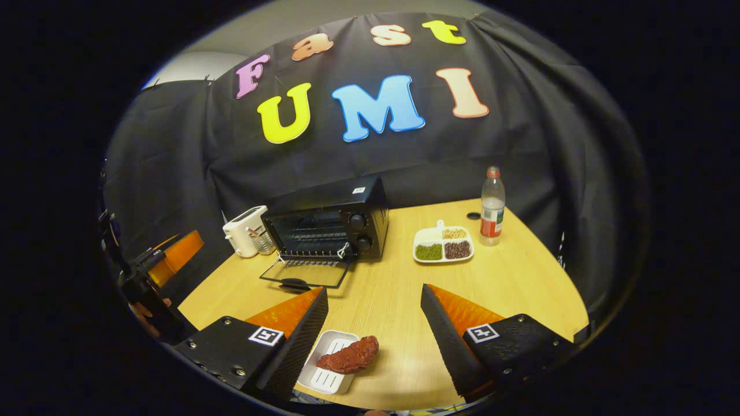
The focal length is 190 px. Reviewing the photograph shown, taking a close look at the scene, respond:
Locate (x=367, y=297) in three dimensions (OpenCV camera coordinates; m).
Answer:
(-0.010, 0.203, 0.352)

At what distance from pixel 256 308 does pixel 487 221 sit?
61.9 cm

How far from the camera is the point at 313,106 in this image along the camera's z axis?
0.660 metres

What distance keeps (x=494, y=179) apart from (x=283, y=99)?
933mm

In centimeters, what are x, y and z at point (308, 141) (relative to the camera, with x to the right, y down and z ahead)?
(-28.5, -35.8, 73.5)

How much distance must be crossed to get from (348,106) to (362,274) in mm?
696

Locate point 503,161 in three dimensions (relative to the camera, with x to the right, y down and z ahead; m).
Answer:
(0.537, -0.236, 0.595)

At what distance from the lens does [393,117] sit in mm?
628

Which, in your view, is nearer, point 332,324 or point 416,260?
point 332,324

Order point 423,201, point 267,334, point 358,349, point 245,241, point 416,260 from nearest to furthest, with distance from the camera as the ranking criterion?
point 267,334 < point 358,349 < point 416,260 < point 245,241 < point 423,201

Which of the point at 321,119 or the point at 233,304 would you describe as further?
the point at 321,119

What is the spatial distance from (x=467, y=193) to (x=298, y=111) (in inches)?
33.20

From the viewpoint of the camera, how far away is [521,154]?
558mm

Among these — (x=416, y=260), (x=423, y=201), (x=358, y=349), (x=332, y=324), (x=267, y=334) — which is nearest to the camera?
(x=267, y=334)

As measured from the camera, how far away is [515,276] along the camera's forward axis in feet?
0.912

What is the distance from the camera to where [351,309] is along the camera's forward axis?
32.4cm

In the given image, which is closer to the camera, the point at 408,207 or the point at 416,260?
the point at 416,260

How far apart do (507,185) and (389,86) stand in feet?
2.190

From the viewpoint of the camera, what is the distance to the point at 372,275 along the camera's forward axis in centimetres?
42.0

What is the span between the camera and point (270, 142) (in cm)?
76.0

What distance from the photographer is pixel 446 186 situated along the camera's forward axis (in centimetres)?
69.9

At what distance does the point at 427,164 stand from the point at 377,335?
657 millimetres

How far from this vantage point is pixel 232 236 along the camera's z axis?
1.797 ft
